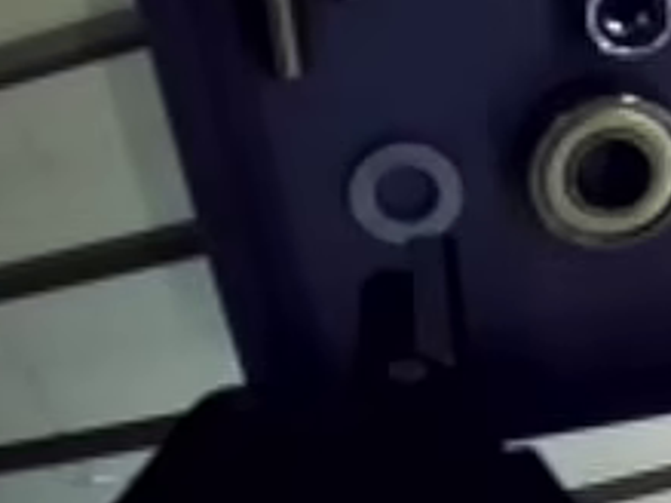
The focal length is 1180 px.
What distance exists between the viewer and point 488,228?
247mm

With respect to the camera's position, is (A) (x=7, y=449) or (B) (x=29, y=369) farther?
(A) (x=7, y=449)

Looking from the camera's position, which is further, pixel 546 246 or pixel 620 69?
pixel 546 246

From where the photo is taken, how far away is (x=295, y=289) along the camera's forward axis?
255mm

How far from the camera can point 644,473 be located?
0.293 m

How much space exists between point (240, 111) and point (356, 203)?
31 mm

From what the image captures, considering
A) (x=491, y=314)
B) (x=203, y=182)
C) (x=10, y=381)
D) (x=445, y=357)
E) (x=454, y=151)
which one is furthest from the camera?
(x=10, y=381)

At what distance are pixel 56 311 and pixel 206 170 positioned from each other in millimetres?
73

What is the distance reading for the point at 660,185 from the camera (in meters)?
0.230

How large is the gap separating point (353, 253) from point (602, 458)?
90mm

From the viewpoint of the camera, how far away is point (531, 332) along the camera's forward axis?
0.262 metres

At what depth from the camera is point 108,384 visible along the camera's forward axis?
28.1 cm

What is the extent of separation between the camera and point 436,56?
228 mm

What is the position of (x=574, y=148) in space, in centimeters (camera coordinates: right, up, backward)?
(4.7, 2.0, -22.6)

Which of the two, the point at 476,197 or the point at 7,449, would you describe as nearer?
the point at 476,197

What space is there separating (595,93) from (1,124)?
125 mm

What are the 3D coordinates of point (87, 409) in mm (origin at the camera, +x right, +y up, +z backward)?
(-61, -39, -284)

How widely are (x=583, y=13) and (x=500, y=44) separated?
20mm

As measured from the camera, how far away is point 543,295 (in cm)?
25.7

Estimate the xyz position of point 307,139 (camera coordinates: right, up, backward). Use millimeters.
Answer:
(-6, 23, -238)

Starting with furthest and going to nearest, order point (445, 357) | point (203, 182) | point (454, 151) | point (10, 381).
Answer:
point (10, 381) > point (454, 151) > point (203, 182) > point (445, 357)

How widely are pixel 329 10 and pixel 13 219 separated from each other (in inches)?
3.46

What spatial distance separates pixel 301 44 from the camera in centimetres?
21.8
